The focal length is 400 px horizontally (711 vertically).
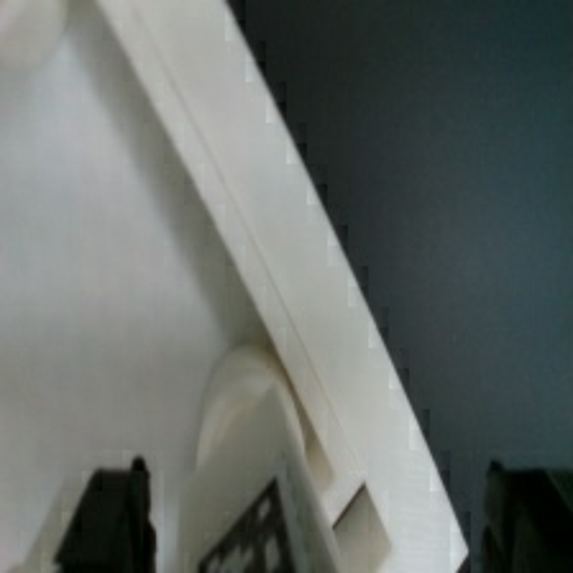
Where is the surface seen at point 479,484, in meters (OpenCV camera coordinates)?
(0.077, 0.047, 0.166)

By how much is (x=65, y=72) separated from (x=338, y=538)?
0.120 meters

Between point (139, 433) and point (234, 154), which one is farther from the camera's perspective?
point (139, 433)

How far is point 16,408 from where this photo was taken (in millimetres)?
133

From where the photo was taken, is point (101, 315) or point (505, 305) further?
point (505, 305)

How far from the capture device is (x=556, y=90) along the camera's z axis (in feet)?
0.524

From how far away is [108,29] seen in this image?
0.130 m

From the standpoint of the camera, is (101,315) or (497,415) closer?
(101,315)

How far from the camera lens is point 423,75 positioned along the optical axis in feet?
0.496

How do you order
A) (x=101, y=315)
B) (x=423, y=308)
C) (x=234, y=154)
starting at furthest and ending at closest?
1. (x=423, y=308)
2. (x=101, y=315)
3. (x=234, y=154)

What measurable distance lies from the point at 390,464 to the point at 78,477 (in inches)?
4.08

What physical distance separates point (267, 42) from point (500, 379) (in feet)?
0.388

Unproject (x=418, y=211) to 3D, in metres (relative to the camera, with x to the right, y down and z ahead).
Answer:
(0.049, -0.015, 0.154)

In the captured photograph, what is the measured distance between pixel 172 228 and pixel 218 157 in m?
0.032

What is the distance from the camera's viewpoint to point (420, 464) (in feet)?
0.424

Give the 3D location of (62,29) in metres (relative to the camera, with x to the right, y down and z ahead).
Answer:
(-0.072, -0.045, 0.128)

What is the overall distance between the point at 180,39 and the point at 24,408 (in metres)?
0.087

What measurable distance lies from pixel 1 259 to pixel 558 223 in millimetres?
204

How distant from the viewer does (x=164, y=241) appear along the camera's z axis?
0.136 meters

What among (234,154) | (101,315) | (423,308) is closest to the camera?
(234,154)

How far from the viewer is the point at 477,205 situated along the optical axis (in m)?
0.158

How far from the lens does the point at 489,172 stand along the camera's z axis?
15.8cm

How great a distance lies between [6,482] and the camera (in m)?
0.134
